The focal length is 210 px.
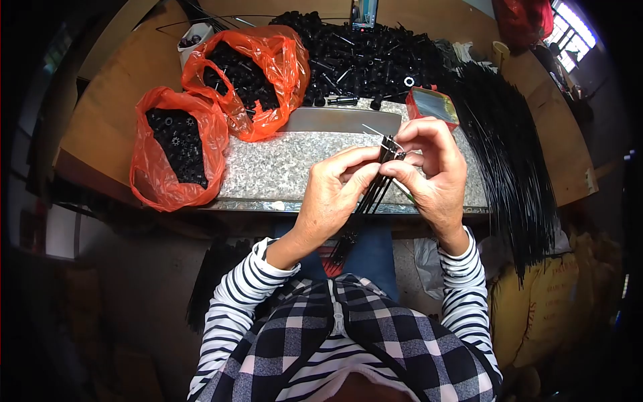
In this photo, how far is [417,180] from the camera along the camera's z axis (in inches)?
6.76

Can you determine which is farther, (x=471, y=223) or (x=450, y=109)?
(x=471, y=223)

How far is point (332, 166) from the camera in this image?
0.195 meters

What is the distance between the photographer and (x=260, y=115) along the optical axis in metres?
0.412

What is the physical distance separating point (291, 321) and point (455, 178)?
0.238 metres

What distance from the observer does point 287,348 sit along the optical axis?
6.99 inches

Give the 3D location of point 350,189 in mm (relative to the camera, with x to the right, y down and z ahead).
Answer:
(26, -13, 204)

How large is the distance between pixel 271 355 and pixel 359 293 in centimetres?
20.8

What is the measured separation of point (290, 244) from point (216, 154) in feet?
0.816

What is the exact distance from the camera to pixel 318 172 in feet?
0.642

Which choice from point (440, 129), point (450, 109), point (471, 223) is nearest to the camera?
point (440, 129)

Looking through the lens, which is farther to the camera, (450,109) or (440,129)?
(450,109)

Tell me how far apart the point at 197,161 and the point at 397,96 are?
0.490 metres

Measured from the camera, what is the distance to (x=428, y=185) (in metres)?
0.171

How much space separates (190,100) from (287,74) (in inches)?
7.60

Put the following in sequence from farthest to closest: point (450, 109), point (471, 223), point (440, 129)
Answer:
point (471, 223), point (450, 109), point (440, 129)

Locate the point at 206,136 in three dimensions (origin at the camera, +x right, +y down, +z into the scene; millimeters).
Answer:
(-219, -123, 323)

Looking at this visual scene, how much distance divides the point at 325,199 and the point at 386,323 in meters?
0.169

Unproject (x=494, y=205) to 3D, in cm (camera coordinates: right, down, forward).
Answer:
(43.1, 0.8, 38.8)

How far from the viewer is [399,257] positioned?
1.090m

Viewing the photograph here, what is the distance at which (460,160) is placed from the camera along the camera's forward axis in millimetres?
146

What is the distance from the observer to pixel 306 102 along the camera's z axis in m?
0.410
